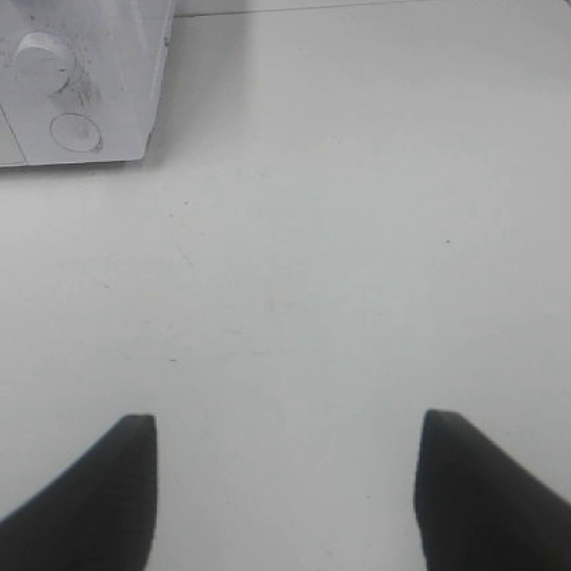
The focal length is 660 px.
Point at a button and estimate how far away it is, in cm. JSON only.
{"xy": [76, 133], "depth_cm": 50.0}
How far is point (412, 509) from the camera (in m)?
0.356
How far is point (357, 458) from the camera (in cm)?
37.5
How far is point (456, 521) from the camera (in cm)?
10.0
